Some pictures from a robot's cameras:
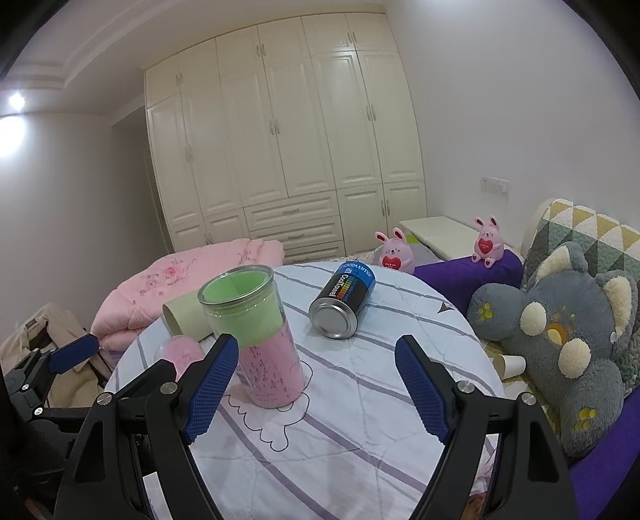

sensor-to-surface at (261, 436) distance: 0.19 metres.
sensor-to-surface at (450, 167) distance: 1.40 metres.
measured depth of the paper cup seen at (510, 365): 0.46 metres.
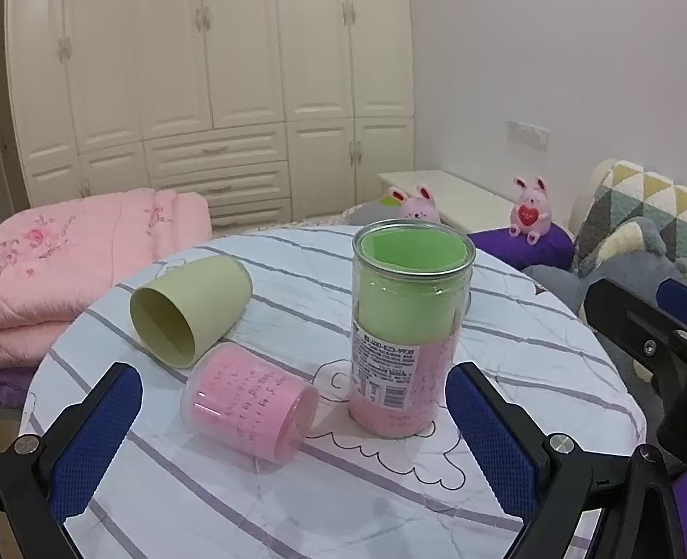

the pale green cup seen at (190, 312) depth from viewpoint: 0.26 metres.
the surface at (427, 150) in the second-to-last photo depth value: 1.65 metres.
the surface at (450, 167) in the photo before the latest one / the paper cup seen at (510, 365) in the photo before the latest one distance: 1.42 metres.
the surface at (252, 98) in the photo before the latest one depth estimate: 1.60 metres.
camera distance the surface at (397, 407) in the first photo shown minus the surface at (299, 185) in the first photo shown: -1.72 metres.
